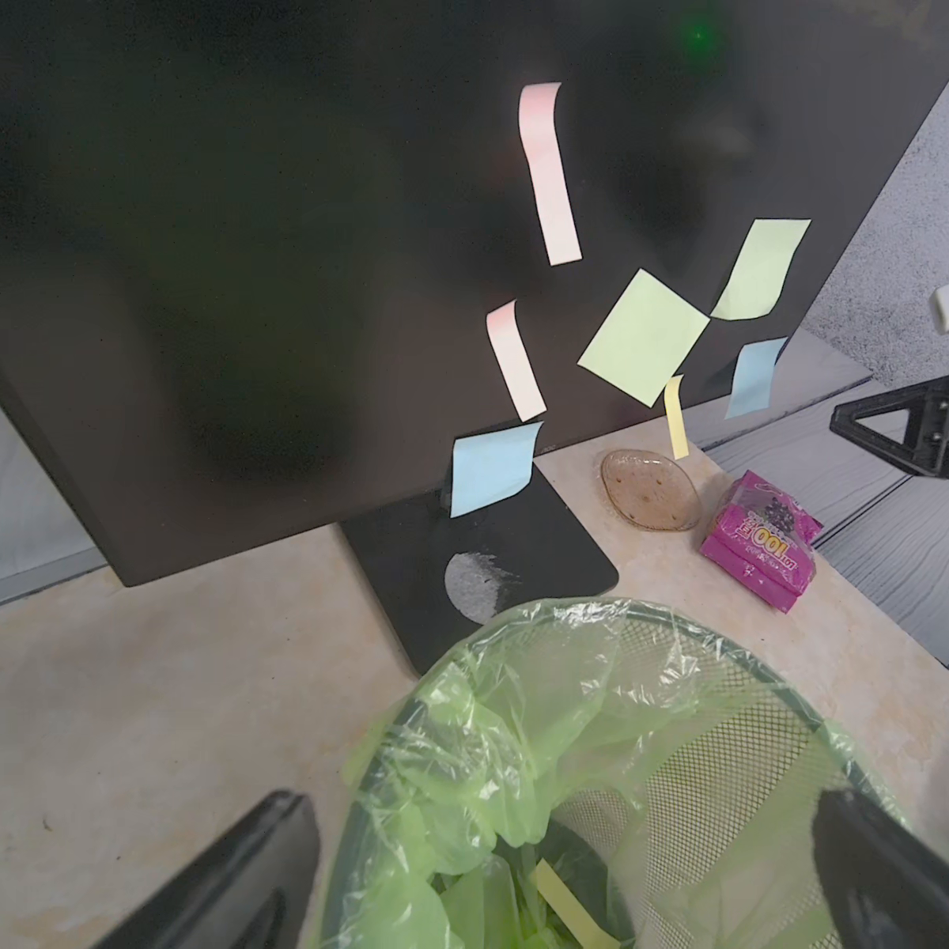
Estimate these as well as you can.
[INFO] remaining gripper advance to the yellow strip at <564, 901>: 6 inches
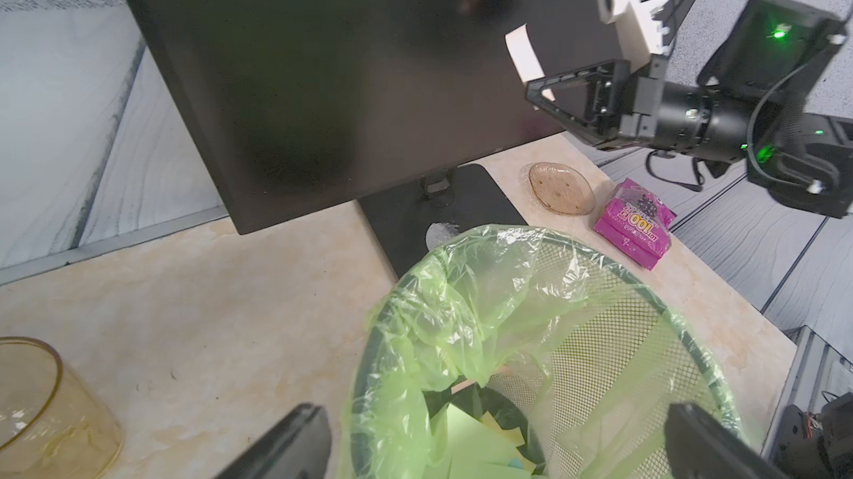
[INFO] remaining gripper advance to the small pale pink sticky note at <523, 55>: 12 inches
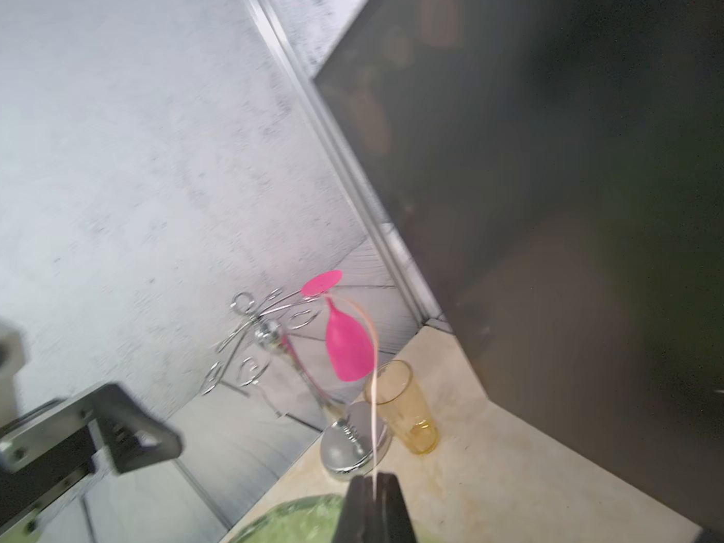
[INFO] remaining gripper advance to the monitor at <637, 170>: 2 inches
